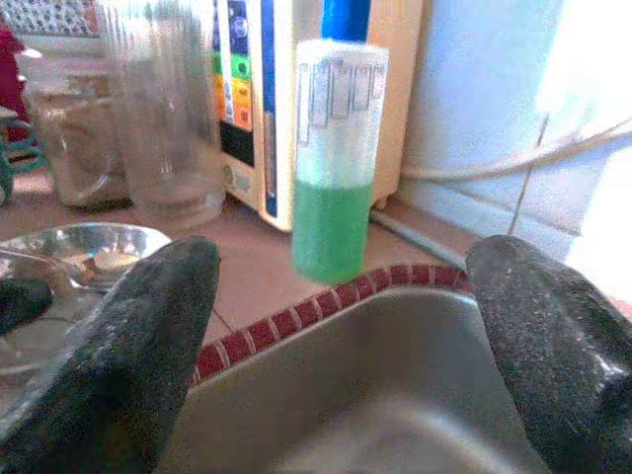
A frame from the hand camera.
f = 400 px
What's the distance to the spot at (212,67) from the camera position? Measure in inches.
13.9
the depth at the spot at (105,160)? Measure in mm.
386
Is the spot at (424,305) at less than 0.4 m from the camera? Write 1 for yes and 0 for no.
1
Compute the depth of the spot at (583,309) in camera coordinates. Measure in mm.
65
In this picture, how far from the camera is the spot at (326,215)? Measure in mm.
284
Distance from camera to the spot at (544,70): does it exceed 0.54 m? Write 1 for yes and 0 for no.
0
